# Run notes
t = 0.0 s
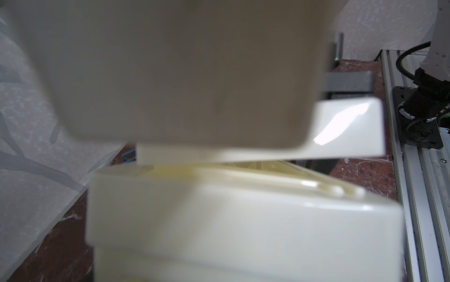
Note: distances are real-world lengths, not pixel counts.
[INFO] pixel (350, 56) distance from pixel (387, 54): 11 cm
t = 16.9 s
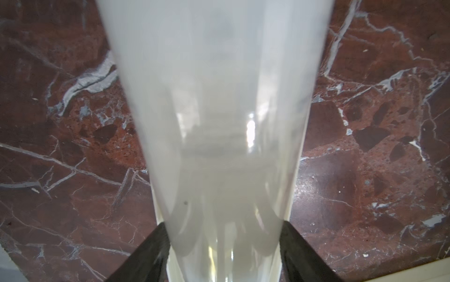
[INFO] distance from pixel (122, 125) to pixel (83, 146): 5 cm
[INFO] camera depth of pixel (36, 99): 15 cm
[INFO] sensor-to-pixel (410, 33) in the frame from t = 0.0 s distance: 54 cm
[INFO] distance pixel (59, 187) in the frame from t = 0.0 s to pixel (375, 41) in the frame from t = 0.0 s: 112 cm
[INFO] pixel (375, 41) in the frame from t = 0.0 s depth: 59 cm
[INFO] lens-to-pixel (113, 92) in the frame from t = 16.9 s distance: 14 cm
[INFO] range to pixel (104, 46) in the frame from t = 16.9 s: 13 cm
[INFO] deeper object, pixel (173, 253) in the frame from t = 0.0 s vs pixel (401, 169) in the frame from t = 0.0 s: pixel (401, 169) in the frame from t = 0.0 s
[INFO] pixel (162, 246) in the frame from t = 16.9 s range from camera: 8 cm
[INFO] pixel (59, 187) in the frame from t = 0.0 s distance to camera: 42 cm
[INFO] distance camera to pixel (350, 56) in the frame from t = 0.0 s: 65 cm
